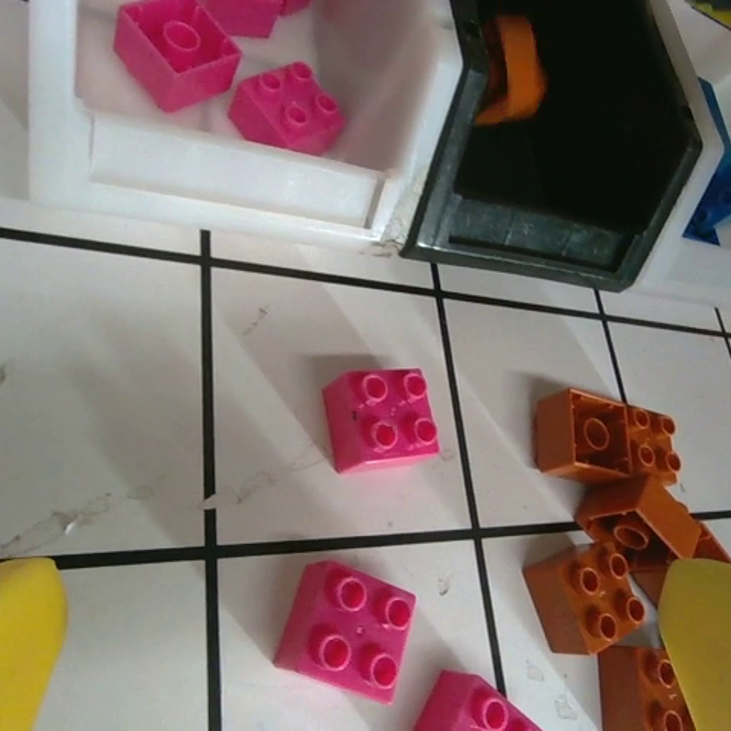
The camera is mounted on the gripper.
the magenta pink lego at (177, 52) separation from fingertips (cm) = 19.8
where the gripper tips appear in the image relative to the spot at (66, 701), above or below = above
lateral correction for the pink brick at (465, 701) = right
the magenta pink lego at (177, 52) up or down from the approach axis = up
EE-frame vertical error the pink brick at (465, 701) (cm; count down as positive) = 9.9
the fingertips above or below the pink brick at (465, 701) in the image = above
